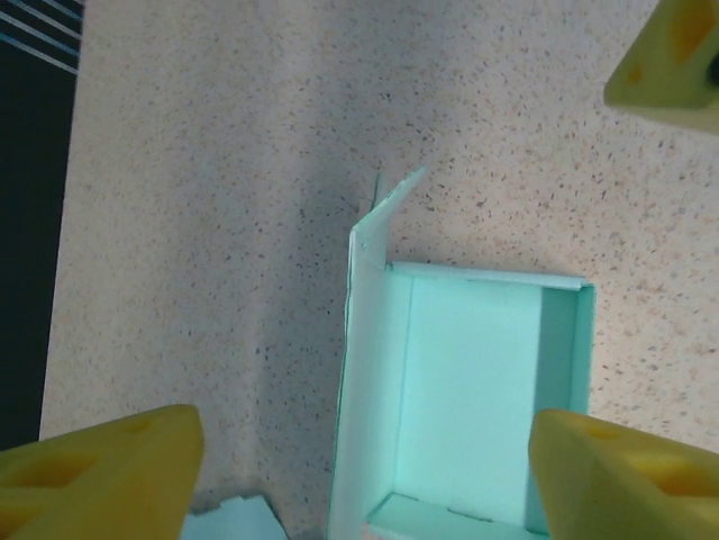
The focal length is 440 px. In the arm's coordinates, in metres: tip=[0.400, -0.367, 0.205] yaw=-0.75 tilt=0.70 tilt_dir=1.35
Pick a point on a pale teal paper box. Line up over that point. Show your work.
Pale teal paper box: pixel (457, 353)
Going straight down, the gripper lands at: (490, 360)
Gap right in the picture ≈ -0.020 m
Gap up in the picture ≈ 0.004 m
Picture right, in the arm's axes = (cos(yaw), sin(yaw)) = (cos(-0.75), sin(-0.75)) = (0.732, -0.682)
Picture up, in the arm's axes = (-sin(yaw), cos(yaw)) = (0.682, 0.732)
Move = gap right · picture right + gap up · picture up = -0.020 · (0.732, -0.682) + 0.004 · (0.682, 0.732) = (-0.012, 0.017) m
New position = tip + move = (0.400, -0.367) + (-0.012, 0.017) = (0.388, -0.350) m
Length of the move = √((-0.012)² + 0.017²) = 0.021 m
Already lined up (within 0.02 m)? 0.021 ≥ 0.02, so no
